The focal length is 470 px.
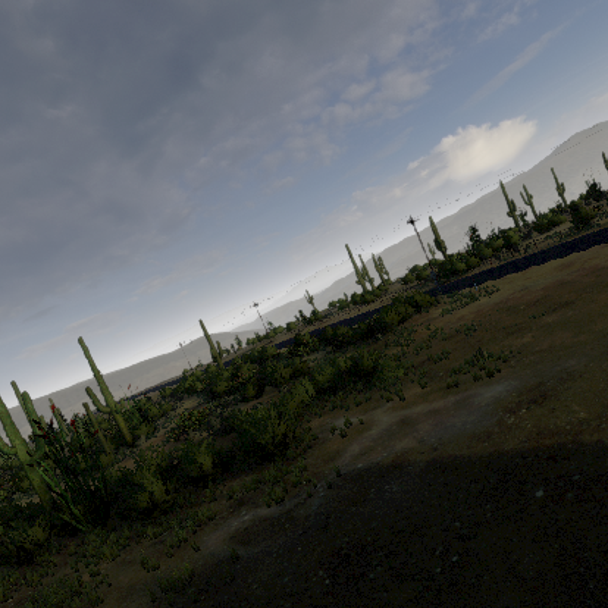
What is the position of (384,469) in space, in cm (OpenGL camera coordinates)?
(215, -448, -1234)

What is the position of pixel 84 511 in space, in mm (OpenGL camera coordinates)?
(-9244, -8817, -19867)

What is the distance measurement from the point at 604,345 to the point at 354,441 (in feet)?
27.2

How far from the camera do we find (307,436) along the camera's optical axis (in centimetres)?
1802

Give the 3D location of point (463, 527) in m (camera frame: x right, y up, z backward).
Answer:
(2.87, -4.05, -8.14)

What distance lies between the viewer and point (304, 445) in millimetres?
17896

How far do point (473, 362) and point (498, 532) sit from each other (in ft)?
35.8

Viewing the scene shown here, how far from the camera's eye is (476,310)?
27.8m

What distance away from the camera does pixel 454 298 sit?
33030 millimetres

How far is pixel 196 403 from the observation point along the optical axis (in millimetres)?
49553

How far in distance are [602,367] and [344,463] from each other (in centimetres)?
771

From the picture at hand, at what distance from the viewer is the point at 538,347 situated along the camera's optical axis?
1629cm

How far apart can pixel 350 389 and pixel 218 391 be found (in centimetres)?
2133

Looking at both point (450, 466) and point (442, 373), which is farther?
point (442, 373)

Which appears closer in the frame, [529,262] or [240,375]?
[529,262]

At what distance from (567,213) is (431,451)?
74490mm

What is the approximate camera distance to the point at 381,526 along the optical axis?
9.53m

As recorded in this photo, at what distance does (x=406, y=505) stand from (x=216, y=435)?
752 inches

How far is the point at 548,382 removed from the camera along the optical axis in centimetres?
1274

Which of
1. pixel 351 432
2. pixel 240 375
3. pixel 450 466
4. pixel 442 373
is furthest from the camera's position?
pixel 240 375

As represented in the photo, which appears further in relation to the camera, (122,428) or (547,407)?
(122,428)

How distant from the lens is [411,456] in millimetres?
12356

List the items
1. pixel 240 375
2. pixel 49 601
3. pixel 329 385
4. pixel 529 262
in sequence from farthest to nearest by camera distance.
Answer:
pixel 240 375 → pixel 529 262 → pixel 329 385 → pixel 49 601
